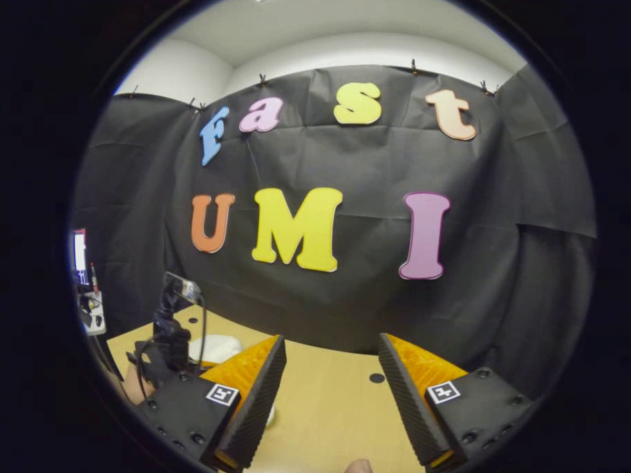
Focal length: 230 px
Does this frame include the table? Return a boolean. true
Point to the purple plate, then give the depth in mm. I don't see the purple plate anywhere in the frame.
